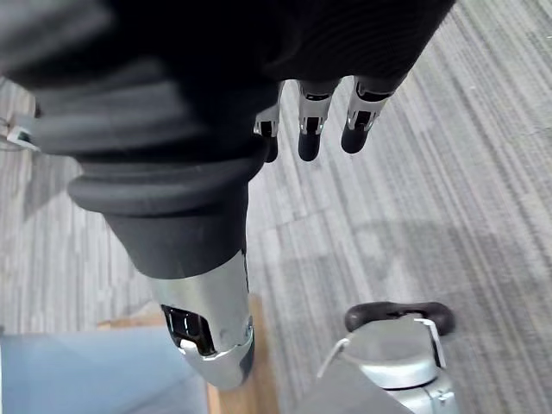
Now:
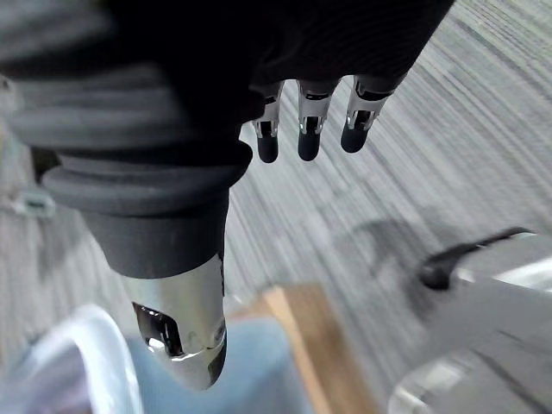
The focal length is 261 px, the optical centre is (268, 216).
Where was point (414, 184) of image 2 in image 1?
[366, 231]
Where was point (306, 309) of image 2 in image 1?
hidden
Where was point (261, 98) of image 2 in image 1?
on the gripper
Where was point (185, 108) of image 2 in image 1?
on the gripper
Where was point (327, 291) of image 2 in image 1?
[263, 306]
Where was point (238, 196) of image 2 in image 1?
hidden
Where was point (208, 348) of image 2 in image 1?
on the gripper
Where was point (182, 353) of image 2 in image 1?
on the gripper
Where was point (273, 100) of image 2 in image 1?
on the gripper
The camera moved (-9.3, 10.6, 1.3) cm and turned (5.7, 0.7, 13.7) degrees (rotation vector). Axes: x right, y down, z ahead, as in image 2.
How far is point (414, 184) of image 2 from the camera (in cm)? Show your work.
Match in image 1: (366, 231)
Lens distortion: small
With the camera's turn undone = (366, 231) rotated by (-5.7, -0.7, -13.7) degrees = (367, 233)
Disparity in y = 233 − 184 = 49 px
Pixels from centre = 233 − 216 = 17 px
Depth = (focal length × move down − pixels from centre × move ahead) ÷ disparity = (261 × 10.6 − 17 × 1.3) ÷ 49 = (2766.6 − 22.1) ÷ 49 = 2744.5 ÷ 49 = 56.0 cm
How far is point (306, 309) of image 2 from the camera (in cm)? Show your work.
Match in image 1: hidden, so can't triangulate
Estimated depth ≈ 60.9 cm
